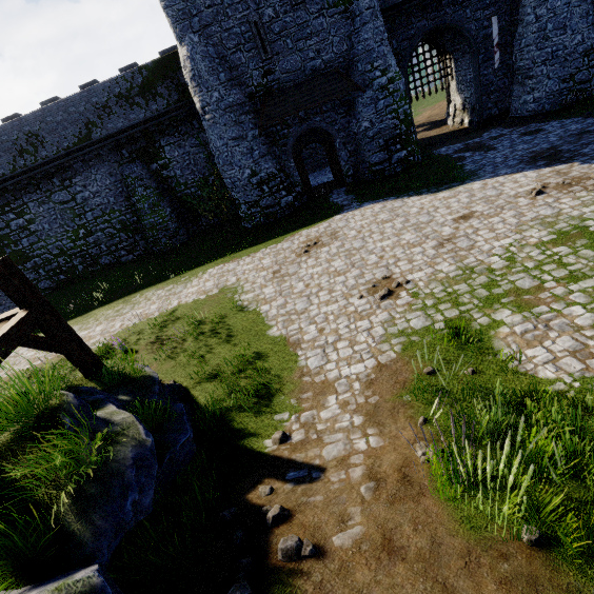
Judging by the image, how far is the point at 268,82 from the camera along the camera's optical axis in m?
18.3

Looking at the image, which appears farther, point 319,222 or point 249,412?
point 319,222

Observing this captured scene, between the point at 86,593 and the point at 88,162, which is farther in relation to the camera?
the point at 88,162

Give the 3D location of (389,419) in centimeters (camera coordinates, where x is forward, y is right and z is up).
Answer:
(636, 174, -229)

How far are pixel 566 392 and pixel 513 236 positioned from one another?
5818 millimetres

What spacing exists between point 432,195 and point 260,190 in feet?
32.4

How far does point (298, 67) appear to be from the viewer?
18089 millimetres

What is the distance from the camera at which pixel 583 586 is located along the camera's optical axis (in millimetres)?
3324

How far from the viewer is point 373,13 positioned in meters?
17.2

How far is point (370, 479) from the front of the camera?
16.8 ft

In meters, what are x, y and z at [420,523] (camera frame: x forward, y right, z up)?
(4.20, 1.53, -2.78)

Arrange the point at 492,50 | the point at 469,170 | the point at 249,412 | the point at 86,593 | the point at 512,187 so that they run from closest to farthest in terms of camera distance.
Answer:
the point at 86,593
the point at 249,412
the point at 512,187
the point at 469,170
the point at 492,50

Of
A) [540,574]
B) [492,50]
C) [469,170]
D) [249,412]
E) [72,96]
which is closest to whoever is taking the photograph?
[540,574]

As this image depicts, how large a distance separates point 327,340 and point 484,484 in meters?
5.02

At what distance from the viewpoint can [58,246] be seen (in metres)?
24.6

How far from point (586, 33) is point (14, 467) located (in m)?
28.9

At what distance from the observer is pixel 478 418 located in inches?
223

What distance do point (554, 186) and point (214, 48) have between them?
17.2 m

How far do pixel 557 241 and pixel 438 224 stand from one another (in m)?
3.89

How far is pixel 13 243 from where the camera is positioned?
79.1ft

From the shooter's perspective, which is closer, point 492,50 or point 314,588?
point 314,588

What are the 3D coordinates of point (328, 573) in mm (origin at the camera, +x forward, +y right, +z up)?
(3835, 351, -3051)

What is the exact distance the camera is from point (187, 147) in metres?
22.3
